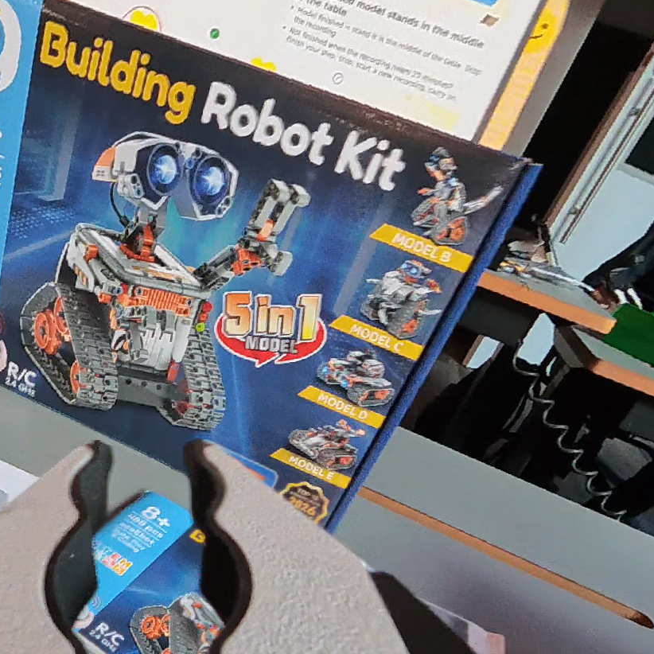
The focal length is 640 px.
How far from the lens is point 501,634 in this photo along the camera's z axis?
38.8cm

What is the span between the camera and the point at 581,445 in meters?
1.851

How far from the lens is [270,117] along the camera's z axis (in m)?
0.355

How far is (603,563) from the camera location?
546mm

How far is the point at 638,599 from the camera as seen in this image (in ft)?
1.666
